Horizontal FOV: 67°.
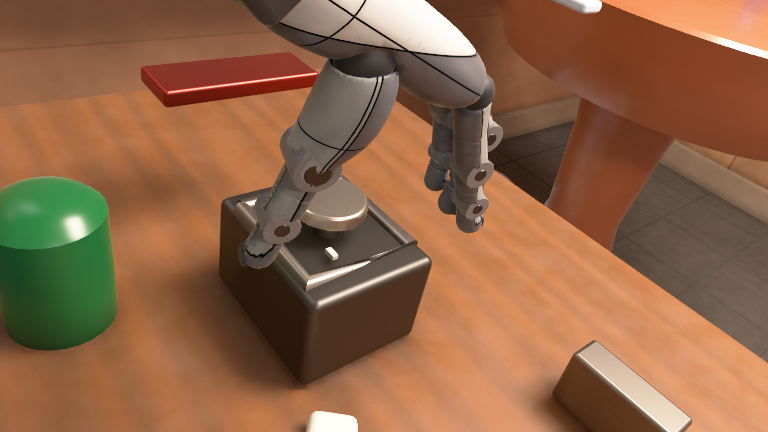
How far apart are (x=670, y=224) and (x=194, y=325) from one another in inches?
92.76

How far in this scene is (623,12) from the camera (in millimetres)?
1175

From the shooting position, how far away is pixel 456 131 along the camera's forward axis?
281mm

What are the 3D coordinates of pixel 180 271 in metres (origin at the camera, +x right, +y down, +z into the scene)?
(-0.204, 0.056, 0.586)

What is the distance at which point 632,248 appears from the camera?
224.8cm

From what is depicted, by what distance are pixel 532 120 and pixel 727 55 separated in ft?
5.846

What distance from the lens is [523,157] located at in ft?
8.825

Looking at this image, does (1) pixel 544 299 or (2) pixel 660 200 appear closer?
(1) pixel 544 299

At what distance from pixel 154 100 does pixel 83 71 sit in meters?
0.749

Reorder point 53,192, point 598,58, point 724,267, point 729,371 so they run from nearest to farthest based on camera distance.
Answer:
point 53,192, point 729,371, point 598,58, point 724,267

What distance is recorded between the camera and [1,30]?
1291 mm

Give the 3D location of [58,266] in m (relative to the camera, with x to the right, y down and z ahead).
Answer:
(-0.244, 0.038, 0.440)

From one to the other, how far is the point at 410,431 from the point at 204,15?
1386 millimetres

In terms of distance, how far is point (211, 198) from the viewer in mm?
691

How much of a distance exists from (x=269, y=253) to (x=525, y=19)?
1.302 metres

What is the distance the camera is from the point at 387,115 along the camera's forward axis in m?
0.232

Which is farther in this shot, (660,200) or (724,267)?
(660,200)

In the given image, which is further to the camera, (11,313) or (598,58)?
(598,58)

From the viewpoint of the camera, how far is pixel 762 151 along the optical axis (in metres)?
1.222

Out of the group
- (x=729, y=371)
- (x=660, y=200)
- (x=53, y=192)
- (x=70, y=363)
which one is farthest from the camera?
(x=660, y=200)

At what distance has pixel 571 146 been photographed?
1.668m

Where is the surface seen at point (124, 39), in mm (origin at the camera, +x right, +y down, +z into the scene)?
(-650, -442, 1468)

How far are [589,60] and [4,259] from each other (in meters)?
1.181
